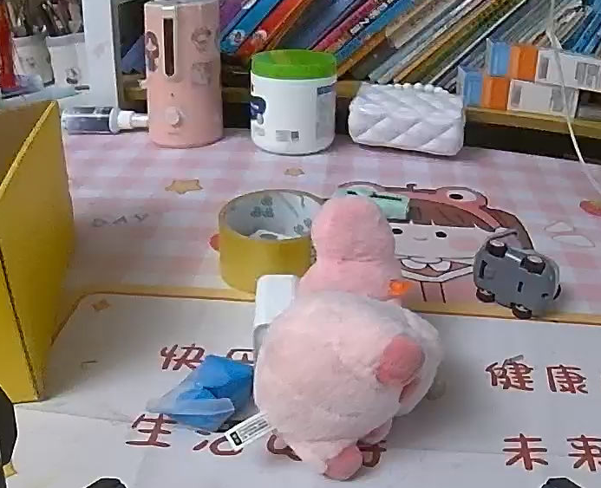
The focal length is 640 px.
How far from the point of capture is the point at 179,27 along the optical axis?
2.136 ft

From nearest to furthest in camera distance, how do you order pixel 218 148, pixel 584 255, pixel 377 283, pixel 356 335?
1. pixel 356 335
2. pixel 377 283
3. pixel 584 255
4. pixel 218 148

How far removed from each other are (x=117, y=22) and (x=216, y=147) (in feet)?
0.725

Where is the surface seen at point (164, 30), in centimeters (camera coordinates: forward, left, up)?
(65.2, 14.3, 22.8)

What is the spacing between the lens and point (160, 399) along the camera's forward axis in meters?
0.329

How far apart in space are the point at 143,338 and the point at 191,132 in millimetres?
357

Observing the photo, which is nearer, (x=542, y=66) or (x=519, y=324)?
(x=519, y=324)

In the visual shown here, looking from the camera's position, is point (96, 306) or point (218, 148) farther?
point (218, 148)

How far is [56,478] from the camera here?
0.973ft

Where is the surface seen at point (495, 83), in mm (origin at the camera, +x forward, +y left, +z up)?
(743, -231, 198)

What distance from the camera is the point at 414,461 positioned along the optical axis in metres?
0.312

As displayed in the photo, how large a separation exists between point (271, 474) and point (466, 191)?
0.396 meters

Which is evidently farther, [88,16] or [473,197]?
[88,16]

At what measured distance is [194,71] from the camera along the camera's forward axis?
680 millimetres

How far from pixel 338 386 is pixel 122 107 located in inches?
24.27

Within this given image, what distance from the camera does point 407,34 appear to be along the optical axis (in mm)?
786

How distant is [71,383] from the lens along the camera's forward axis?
36.1cm

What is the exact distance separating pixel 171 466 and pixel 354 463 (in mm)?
92

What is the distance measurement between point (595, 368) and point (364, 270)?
16.6cm

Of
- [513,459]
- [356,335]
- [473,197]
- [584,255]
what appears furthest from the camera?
[473,197]

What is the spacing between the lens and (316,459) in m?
0.299

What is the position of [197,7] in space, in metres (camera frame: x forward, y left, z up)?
(0.651, 0.109, 0.253)

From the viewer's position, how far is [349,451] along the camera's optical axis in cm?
29.6
